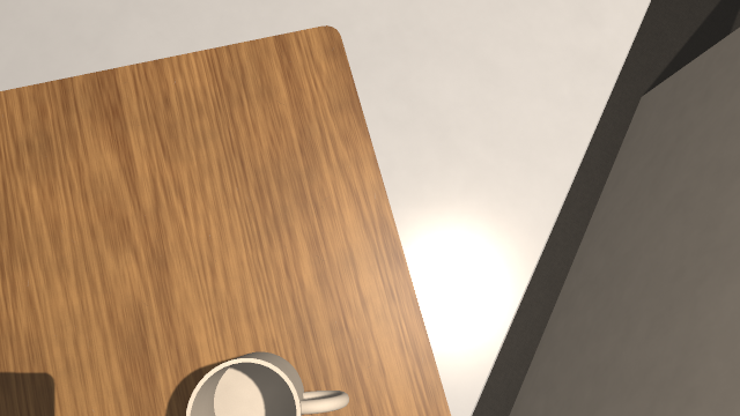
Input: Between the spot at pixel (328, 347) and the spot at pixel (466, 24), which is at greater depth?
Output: spot at pixel (466, 24)
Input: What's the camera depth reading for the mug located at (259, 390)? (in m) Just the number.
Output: 0.464
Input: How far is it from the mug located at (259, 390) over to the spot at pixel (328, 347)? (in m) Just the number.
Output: 0.069
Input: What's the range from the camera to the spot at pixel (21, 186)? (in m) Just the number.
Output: 0.486
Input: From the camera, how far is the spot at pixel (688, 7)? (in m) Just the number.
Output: 1.601
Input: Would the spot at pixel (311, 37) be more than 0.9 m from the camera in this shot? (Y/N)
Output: N.
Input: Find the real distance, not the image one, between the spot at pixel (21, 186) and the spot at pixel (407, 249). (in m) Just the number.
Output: 0.355
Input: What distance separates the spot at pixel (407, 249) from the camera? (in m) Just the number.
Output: 0.506
